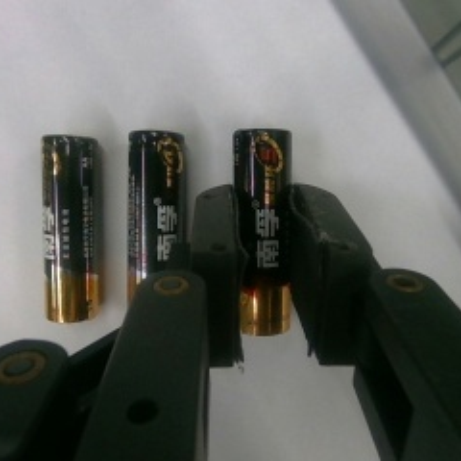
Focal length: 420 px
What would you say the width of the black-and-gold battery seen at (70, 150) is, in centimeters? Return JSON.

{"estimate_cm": 1.3}

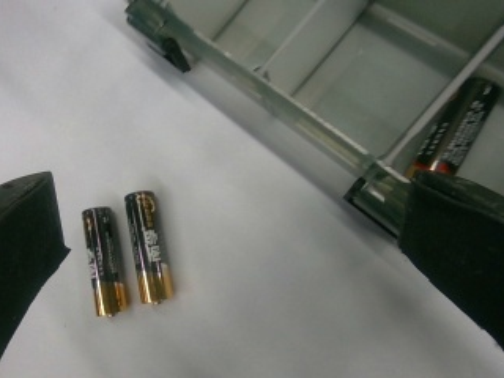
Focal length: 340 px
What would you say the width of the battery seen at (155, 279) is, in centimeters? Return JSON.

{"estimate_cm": 1.4}

